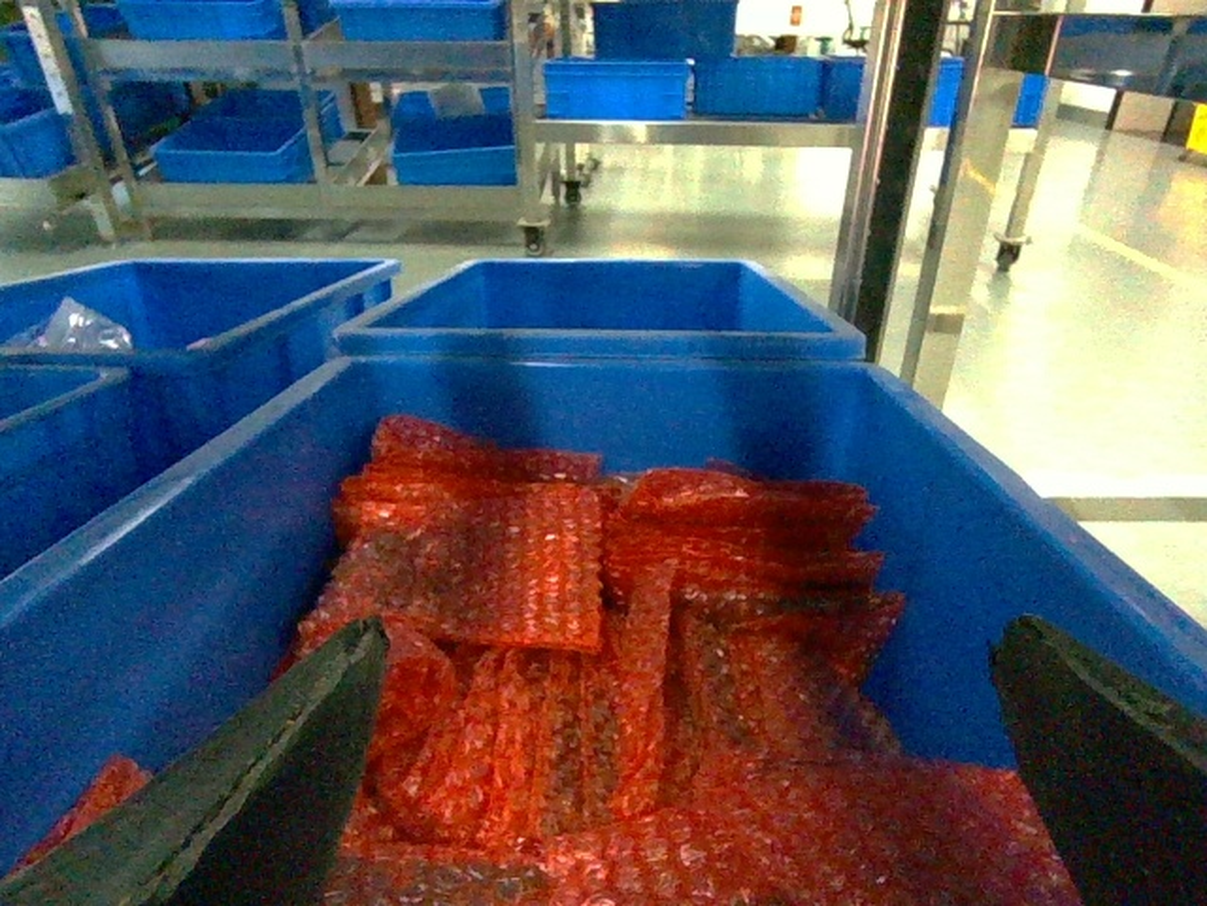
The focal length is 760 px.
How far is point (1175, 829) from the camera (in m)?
0.073
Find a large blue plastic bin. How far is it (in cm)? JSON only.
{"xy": [504, 310], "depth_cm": 91.2}
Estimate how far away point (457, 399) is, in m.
0.493
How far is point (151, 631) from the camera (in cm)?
27.1
